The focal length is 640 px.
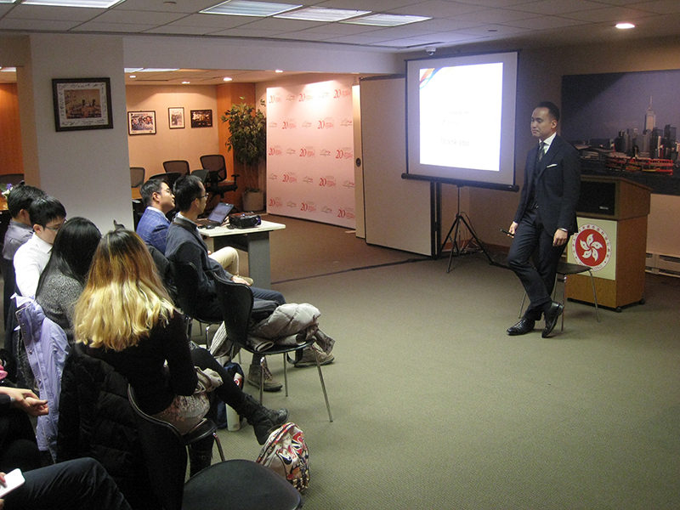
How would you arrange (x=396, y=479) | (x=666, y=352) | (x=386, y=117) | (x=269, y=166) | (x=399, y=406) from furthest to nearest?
1. (x=269, y=166)
2. (x=386, y=117)
3. (x=666, y=352)
4. (x=399, y=406)
5. (x=396, y=479)

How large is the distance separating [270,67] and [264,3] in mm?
2465

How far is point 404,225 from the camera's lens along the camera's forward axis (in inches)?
321

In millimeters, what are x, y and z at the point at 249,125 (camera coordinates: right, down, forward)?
(-1745, -2498, 12430)

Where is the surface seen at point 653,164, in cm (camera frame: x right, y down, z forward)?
(305, -88, 629)

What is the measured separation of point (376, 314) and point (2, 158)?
9.10 metres

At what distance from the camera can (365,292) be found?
20.8 feet

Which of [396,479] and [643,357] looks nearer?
[396,479]

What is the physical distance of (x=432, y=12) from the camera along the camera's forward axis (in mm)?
4934

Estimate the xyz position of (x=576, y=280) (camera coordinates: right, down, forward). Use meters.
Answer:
(2.08, 0.22, 5.67)

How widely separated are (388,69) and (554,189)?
3831 millimetres

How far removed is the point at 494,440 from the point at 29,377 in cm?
228

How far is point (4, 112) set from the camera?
38.3 ft

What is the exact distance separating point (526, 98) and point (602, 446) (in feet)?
16.7

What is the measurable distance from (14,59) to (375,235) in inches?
185

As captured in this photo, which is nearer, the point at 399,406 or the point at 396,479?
the point at 396,479

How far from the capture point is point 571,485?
2893 millimetres

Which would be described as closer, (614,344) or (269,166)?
(614,344)

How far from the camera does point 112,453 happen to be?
224 centimetres

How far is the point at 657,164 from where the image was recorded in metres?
6.26

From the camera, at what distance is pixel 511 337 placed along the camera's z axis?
4930 mm

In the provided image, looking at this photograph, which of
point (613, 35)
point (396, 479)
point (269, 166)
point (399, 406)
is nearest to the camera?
point (396, 479)

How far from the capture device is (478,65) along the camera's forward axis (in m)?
6.61
